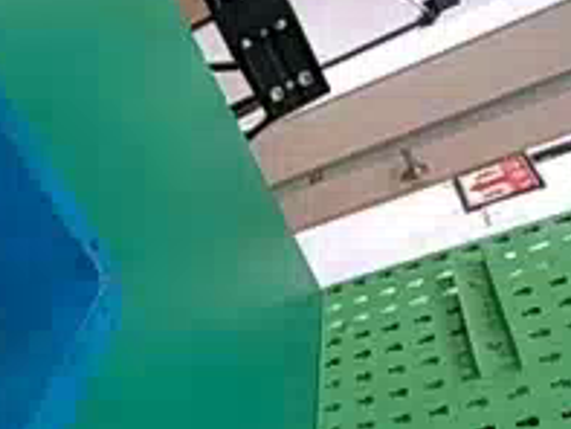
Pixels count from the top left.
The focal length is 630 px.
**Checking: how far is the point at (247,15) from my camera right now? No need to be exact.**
33 centimetres

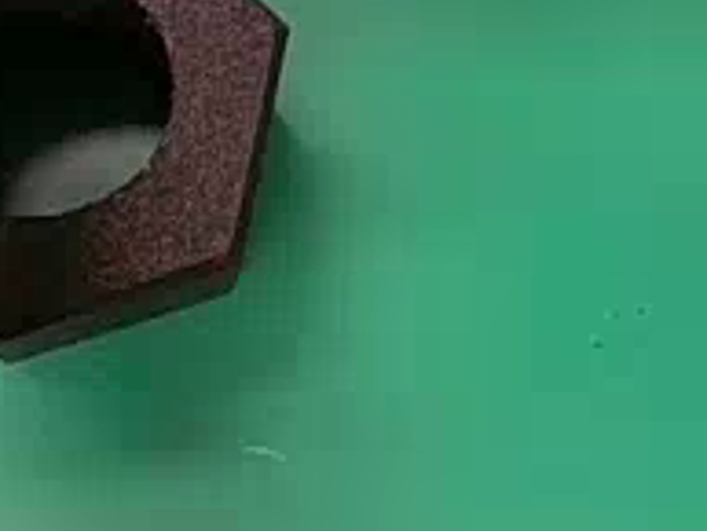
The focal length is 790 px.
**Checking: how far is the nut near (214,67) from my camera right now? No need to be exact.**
17 centimetres

